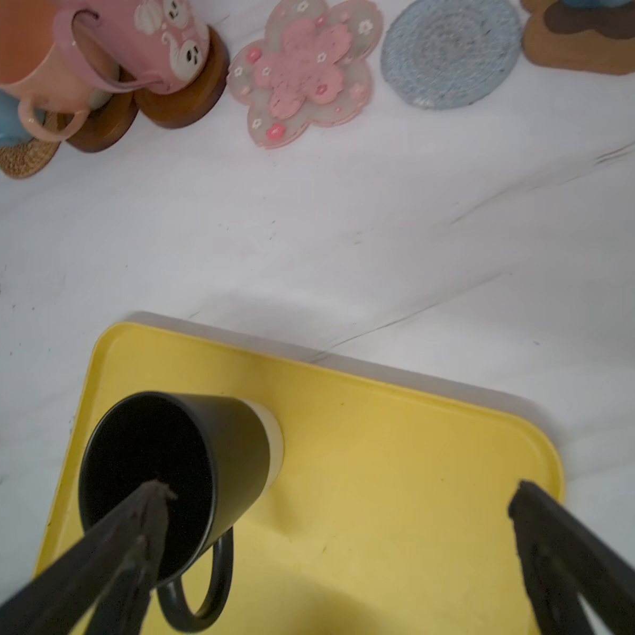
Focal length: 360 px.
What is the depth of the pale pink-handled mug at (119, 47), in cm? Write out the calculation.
True size: about 12.5 cm
Edge pixels: (57, 47), (208, 47)
Apparent size = 208 - 57 = 151 px
Depth = focal length * true size / apparent size = 360 * 12.5 / 151 = 29.8 cm
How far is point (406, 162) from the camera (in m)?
0.29
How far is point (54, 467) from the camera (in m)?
0.33
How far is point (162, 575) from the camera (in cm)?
17.2
